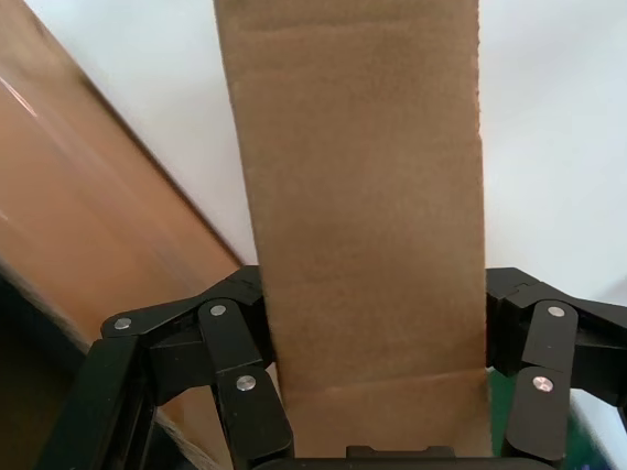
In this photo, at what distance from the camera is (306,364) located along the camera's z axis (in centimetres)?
12.4

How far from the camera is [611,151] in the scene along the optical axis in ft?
1.309

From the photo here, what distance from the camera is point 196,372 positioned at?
0.398ft

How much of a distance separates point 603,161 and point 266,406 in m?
0.418

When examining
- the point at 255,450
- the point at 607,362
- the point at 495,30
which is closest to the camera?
the point at 255,450

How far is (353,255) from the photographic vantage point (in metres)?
0.116

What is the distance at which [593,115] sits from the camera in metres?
0.389

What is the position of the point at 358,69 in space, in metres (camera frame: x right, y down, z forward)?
(0.010, -0.036, 0.104)

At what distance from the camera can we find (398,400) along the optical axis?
128 millimetres

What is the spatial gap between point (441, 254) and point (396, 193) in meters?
0.019

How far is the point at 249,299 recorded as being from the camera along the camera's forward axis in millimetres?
128

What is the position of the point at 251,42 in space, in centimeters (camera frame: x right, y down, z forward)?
(-1.3, -4.1, 10.1)

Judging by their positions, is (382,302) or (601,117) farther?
(601,117)

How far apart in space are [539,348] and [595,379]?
0.085 feet

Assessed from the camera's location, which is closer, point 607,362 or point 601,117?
point 607,362

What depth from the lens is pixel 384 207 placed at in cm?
11.3

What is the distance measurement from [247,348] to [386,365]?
39 mm
